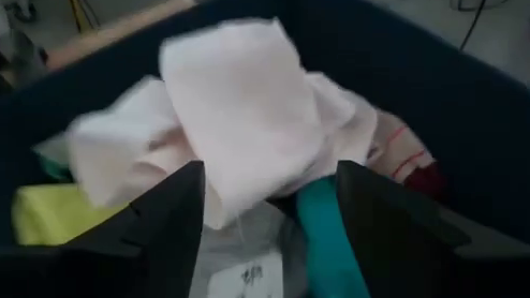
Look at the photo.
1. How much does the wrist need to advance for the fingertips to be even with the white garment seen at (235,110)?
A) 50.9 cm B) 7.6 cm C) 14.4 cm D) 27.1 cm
B) 7.6 cm
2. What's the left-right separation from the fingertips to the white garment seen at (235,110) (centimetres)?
Left 1.2 cm
